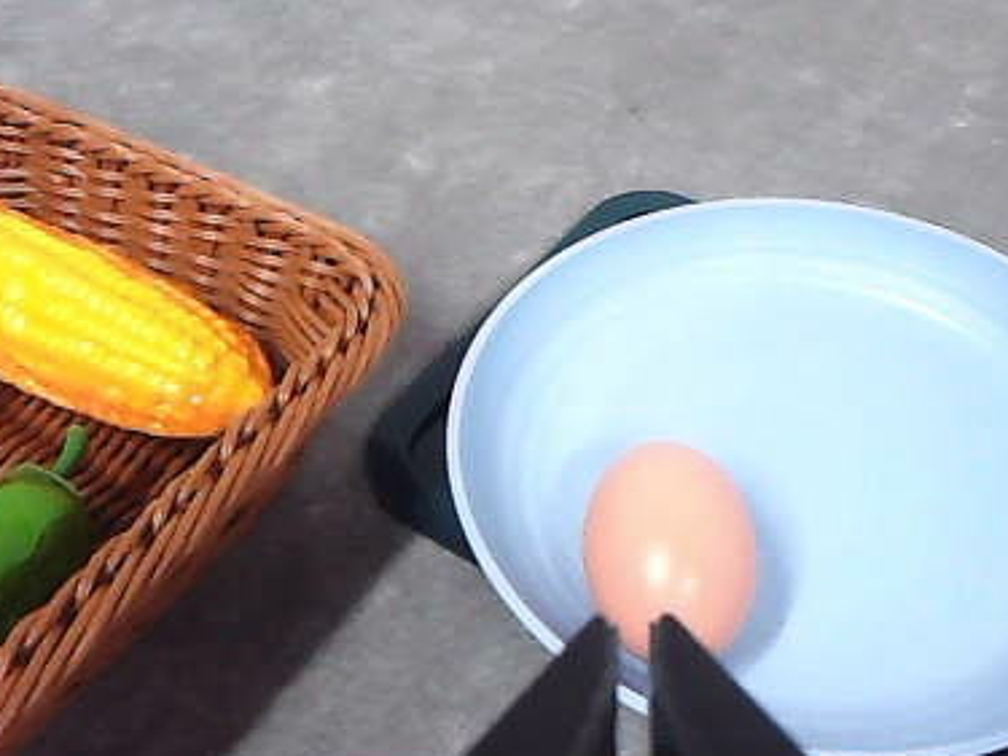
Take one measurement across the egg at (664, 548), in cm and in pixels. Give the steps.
Actual size ≈ 4.1 cm
Endpoints: (584, 554), (752, 542)
Apparent size = √((752 - 584)² + (554 - 542)²) = 168 px
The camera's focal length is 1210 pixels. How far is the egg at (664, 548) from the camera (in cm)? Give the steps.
Depth = focal length · actual size / apparent size = 1210 · 4.1 / 168 = 29.5 cm
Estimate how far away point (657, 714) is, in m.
0.10
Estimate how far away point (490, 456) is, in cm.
33.5
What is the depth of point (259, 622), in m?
0.32
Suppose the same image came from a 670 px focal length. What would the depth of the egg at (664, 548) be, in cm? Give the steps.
Depth = focal length · actual size / apparent size = 670 · 4.1 / 168 = 16.4 cm
